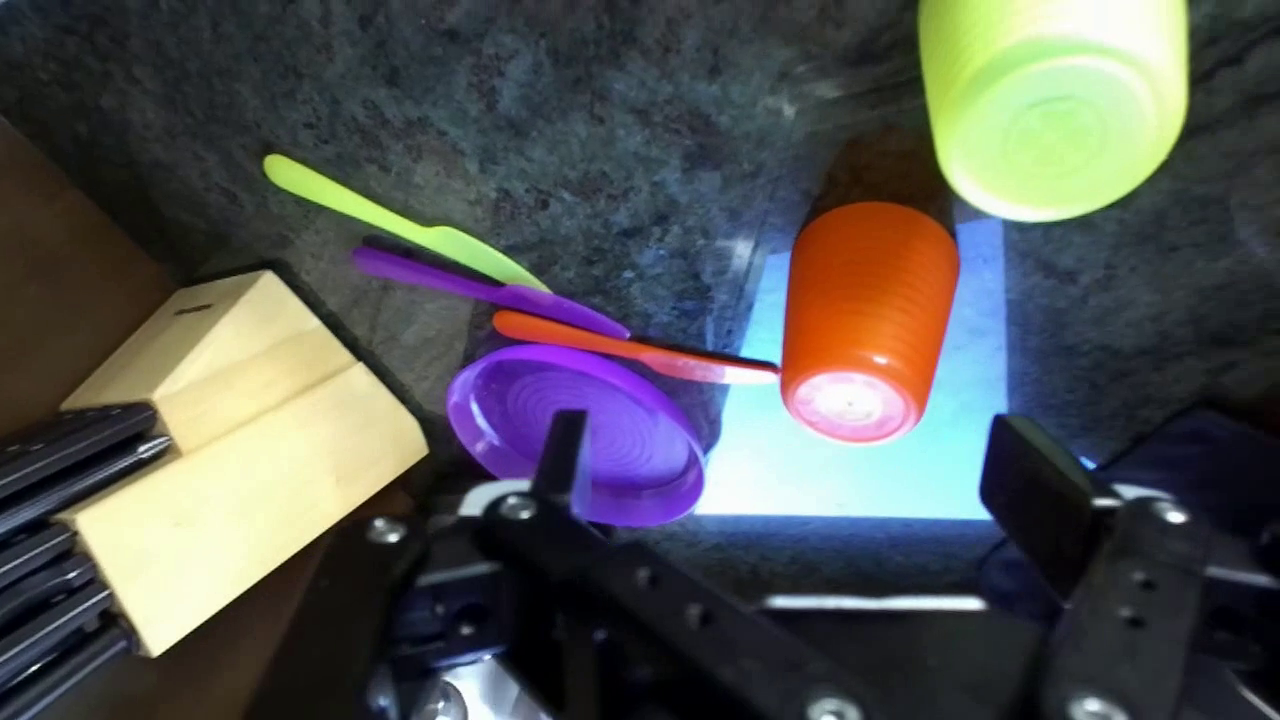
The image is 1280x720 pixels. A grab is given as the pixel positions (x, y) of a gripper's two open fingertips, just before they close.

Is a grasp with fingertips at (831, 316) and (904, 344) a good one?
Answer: No

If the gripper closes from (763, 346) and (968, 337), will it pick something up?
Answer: Yes

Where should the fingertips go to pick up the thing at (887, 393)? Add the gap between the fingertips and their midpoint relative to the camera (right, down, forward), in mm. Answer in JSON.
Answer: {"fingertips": [[760, 324], [968, 351]], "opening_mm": 84, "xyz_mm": [90, -11, 306]}

